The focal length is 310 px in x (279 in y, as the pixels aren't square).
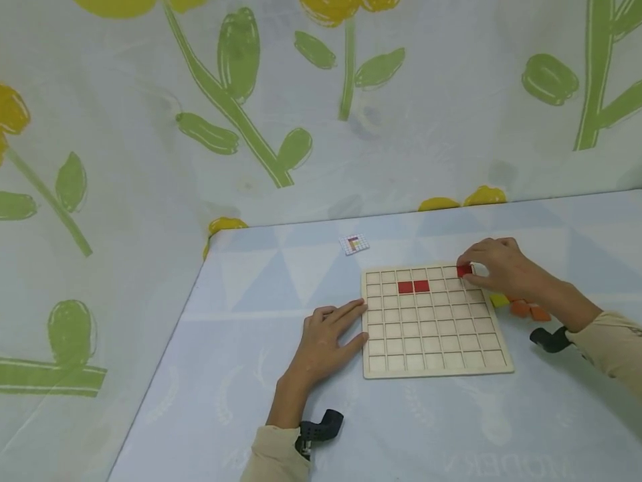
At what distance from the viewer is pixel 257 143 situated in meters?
0.622

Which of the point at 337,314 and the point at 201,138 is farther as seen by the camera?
the point at 201,138

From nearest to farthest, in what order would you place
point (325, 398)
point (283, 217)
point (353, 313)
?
point (325, 398), point (353, 313), point (283, 217)

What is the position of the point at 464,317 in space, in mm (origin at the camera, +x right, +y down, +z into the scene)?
(240, 142, 503)

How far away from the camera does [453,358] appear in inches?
18.31

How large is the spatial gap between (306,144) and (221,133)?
15.8 centimetres

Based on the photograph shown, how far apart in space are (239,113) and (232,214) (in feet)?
0.888

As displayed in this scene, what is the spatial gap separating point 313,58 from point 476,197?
44.3cm

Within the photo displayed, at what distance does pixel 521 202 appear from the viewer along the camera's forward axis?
0.629 m

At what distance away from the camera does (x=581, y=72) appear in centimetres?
46.0

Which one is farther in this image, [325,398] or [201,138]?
[201,138]

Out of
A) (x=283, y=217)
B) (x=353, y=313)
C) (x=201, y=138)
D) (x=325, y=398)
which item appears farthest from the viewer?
(x=283, y=217)

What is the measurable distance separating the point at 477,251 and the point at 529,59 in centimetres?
33.8

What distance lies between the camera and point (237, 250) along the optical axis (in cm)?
75.0

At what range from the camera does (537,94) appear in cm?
49.4

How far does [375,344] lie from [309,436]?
0.171 metres

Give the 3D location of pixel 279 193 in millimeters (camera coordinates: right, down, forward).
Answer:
(-90, -119, 710)

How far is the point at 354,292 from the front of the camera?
58.8cm

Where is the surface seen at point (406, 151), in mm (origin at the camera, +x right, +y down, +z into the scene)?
(167, -194, 600)

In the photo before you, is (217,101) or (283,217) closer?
(217,101)

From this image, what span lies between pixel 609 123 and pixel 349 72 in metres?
0.477

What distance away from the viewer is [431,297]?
543mm

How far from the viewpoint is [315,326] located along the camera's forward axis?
0.520m
